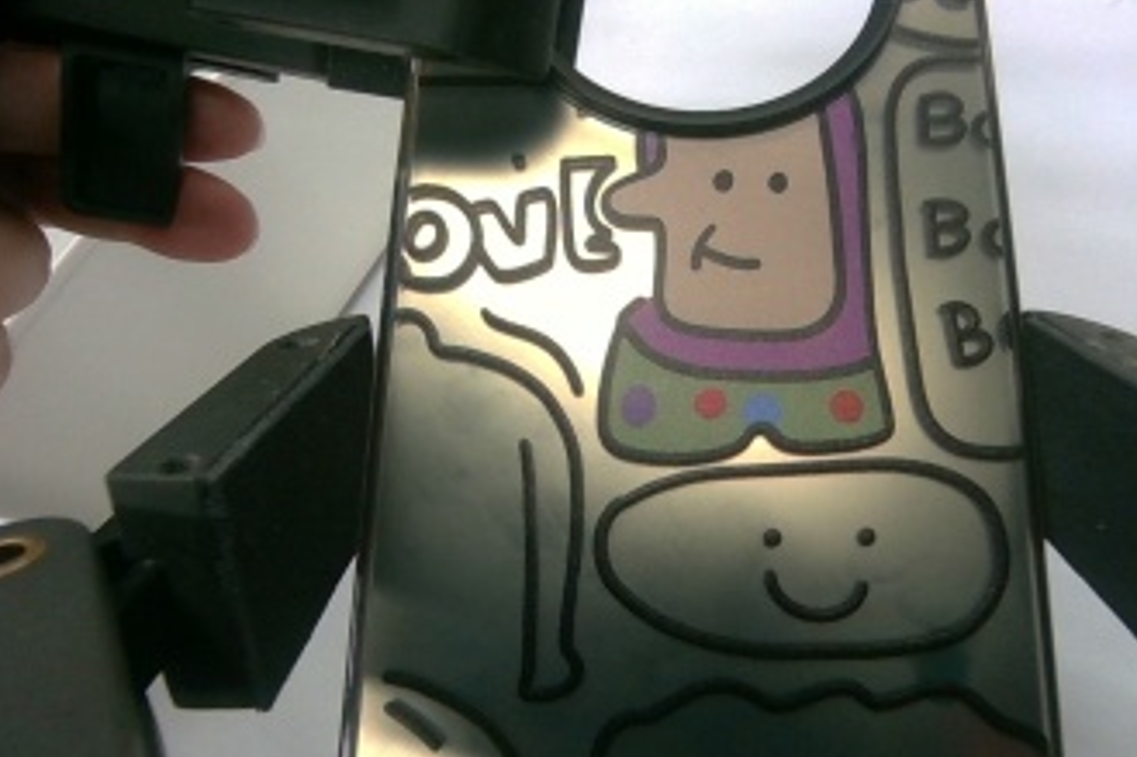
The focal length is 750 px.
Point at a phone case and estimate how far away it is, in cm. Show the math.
Location: (703, 585)
Endpoints: (385, 369), (1014, 369)
Span in pixels = 1014 - 385 = 629 px
True span ~ 7.4 cm
Depth = focal length * true span / span in pixels = 750 * 7.4 / 629 = 8.8 cm
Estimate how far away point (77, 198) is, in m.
0.136
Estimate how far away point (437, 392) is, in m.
0.090
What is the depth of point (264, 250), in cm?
27.3
